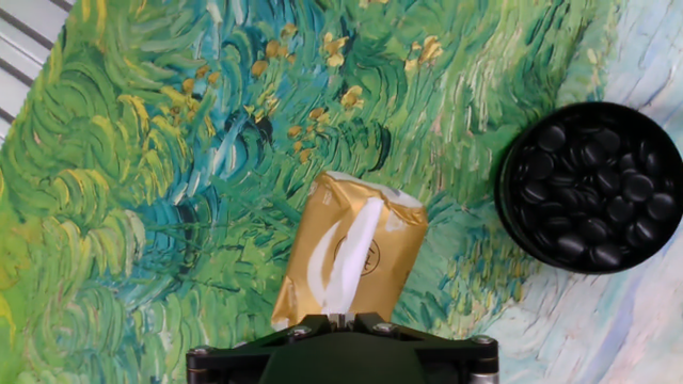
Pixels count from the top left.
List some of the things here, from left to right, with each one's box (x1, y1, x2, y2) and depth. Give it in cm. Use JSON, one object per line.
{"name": "gold soap package", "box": [271, 172, 428, 330], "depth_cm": 34.6}
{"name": "black round bowl", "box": [495, 102, 683, 274], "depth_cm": 36.6}
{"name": "black round piece", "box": [522, 181, 549, 205], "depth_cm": 37.0}
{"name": "black round piece", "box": [527, 151, 554, 180], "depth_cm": 37.1}
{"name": "black round piece", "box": [537, 202, 565, 218], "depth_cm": 36.8}
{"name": "black round piece", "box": [538, 125, 566, 153], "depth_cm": 37.3}
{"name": "black round piece", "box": [543, 217, 573, 235], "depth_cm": 36.8}
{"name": "black round piece", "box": [547, 171, 576, 187], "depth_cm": 36.8}
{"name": "black round piece", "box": [557, 233, 587, 262], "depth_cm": 36.8}
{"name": "black round piece", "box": [578, 218, 609, 244], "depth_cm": 36.6}
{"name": "black round piece", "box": [582, 142, 607, 167], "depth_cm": 36.9}
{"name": "black round piece", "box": [590, 243, 622, 269], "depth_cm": 36.6}
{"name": "black round piece", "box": [592, 129, 621, 155], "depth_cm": 36.9}
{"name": "black round piece", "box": [595, 167, 620, 196], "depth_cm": 36.6}
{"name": "black round piece", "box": [606, 196, 635, 225], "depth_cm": 36.5}
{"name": "black round piece", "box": [619, 154, 636, 172], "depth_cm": 36.7}
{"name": "black round piece", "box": [623, 174, 654, 203], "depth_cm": 36.3}
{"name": "black round piece", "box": [635, 218, 658, 242], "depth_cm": 36.2}
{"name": "black round piece", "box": [645, 153, 663, 177], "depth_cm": 36.3}
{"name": "black round piece", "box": [647, 193, 677, 222], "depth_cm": 35.9}

